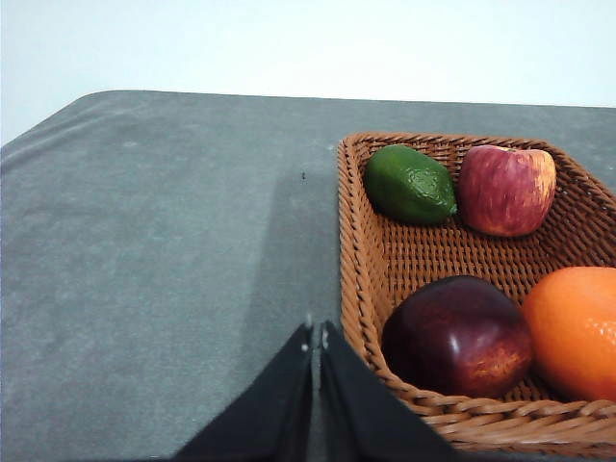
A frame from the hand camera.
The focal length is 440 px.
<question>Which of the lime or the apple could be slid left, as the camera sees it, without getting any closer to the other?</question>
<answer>the lime</answer>
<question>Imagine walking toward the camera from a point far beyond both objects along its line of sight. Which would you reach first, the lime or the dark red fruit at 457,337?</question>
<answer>the lime</answer>
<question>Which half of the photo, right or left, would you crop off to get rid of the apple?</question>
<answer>right</answer>
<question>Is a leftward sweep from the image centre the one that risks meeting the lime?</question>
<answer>no</answer>
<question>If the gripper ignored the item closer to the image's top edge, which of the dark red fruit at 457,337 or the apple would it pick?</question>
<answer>the dark red fruit</answer>
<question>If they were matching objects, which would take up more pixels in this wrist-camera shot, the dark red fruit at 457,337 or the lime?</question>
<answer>the dark red fruit</answer>
